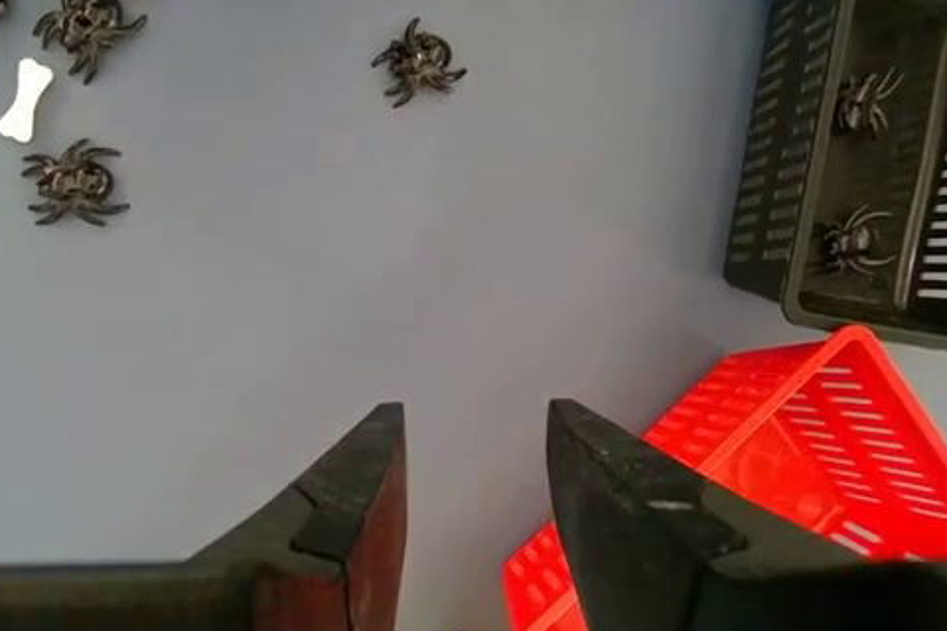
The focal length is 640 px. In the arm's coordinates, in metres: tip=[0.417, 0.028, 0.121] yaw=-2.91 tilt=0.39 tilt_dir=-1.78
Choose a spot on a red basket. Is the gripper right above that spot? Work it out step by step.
Red basket: pixel (809, 482)
Where the gripper would land: (383, 379)
Offset right in the picture ≈ 0.179 m
Offset up in the picture ≈ -0.044 m
Picture right, in the arm's axes = (cos(yaw), sin(yaw)) = (cos(-2.91), sin(-2.91)) = (-0.973, -0.230)
Picture up, in the arm's axes = (-sin(yaw), cos(yaw)) = (0.230, -0.973)
Move = offset right × picture right + offset up × picture up = 0.179 × (-0.973, -0.230) + (-0.044) × (0.230, -0.973) = (-0.184, 0.002) m
Target = tip + move = (0.417, 0.028) + (-0.184, 0.002) = (0.233, 0.030) m
Length of the move = √((-0.184)² + 0.002²) = 0.184 m
Lined up (within 0.02 m)? 0.184 ≥ 0.02, so no
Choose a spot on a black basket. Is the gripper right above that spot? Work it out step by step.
Black basket: pixel (918, 156)
Where the gripper would land: (383, 379)
Offset right in the picture ≈ 0.220 m
Offset up in the picture ≈ 0.090 m
Picture right, in the arm's axes = (cos(yaw), sin(yaw)) = (cos(-2.91), sin(-2.91)) = (-0.973, -0.230)
Picture up, in the arm's axes = (-sin(yaw), cos(yaw)) = (0.230, -0.973)
Move = offset right × picture right + offset up × picture up = 0.220 × (-0.973, -0.230) + 0.090 × (0.230, -0.973) = (-0.193, -0.138) m
Target = tip + move = (0.417, 0.028) + (-0.193, -0.138) = (0.224, -0.110) m
Length of the move = √((-0.193)² + (-0.138)²) = 0.237 m
Lined up (within 0.02 m)? 0.237 ≥ 0.02, so no
